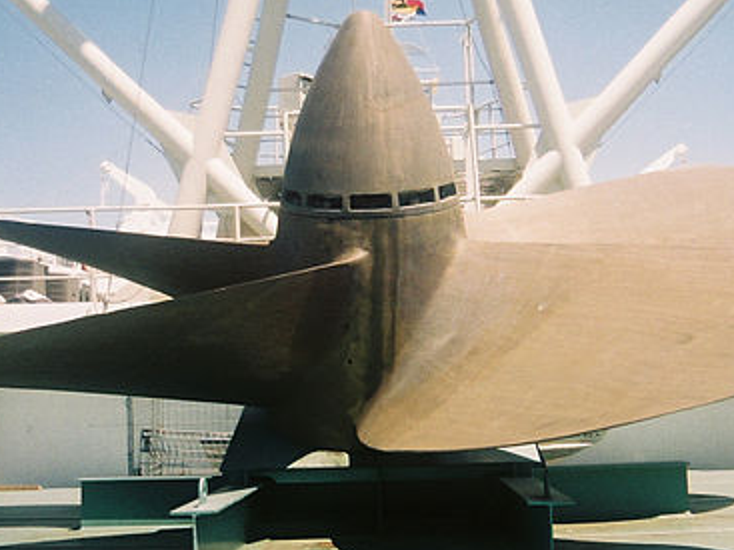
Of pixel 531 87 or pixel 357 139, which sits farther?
pixel 531 87

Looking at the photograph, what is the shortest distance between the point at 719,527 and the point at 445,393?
6280 millimetres

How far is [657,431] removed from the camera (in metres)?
20.5

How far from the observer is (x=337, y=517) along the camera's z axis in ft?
43.0

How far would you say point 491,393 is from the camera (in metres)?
8.83

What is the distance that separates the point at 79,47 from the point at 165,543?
11.6 metres

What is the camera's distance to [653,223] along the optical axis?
11.5m

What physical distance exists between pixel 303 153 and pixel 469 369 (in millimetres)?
3087

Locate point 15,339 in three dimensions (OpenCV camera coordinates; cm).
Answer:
(-348, 62, 856)

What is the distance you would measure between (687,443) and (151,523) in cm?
1258

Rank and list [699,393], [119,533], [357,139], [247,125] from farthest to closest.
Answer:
[247,125]
[119,533]
[357,139]
[699,393]

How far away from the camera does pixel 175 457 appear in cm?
1981

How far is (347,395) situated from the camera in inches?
411

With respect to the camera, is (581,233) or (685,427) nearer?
(581,233)

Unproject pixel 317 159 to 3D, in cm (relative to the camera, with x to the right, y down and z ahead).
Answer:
(-57, -132, 965)

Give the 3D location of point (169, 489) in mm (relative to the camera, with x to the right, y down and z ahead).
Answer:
(-3397, 3661, 14970)

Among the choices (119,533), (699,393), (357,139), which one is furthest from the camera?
(119,533)

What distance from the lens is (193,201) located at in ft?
62.0

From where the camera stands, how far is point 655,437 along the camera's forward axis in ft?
67.1

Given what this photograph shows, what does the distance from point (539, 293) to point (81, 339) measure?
16.6 feet

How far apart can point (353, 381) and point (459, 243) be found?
6.90 feet

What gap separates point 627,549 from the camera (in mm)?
11359

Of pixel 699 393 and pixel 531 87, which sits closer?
pixel 699 393
